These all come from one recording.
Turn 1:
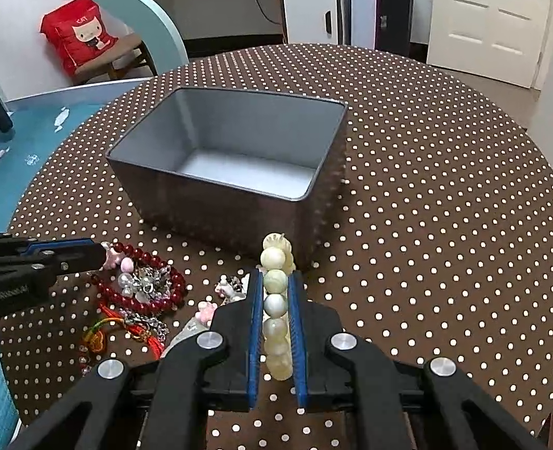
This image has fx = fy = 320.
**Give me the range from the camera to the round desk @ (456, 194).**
Around 22.5cm.

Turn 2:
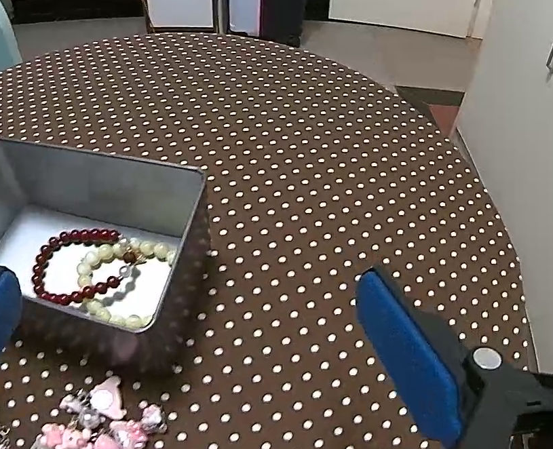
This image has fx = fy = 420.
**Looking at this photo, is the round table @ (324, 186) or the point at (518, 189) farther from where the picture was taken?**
The point at (518, 189).

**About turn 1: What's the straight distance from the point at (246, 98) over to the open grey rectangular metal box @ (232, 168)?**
Around 6.5cm.

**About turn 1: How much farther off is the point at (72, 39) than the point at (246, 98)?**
Around 103.5cm.

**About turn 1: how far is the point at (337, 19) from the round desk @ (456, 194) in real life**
Around 146.9cm.

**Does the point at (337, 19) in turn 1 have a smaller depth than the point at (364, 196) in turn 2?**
No.

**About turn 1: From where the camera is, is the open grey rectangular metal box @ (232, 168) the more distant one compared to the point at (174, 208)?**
Yes.

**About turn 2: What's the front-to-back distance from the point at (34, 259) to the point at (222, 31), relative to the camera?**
Around 139.1cm.

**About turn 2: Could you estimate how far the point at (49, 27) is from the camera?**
Around 187.4cm.

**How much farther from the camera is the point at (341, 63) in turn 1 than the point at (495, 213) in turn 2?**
8.1cm.

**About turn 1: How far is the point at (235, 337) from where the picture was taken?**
Around 7.9cm.

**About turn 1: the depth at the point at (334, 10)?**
Around 126.5cm.

